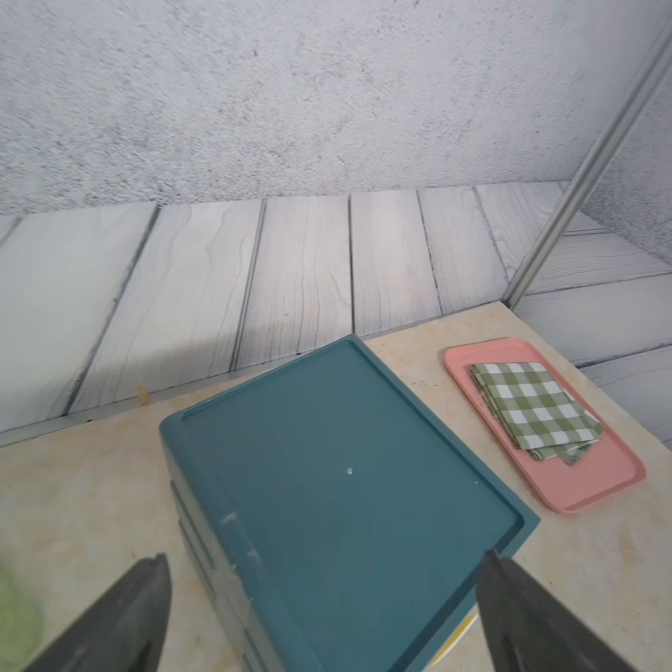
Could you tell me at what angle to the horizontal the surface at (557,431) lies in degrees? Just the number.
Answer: 4
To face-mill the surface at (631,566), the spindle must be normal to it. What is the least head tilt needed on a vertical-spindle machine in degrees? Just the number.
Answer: 0
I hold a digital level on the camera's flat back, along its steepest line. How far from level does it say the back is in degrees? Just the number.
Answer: 48
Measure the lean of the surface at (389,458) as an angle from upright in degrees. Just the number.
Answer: 88
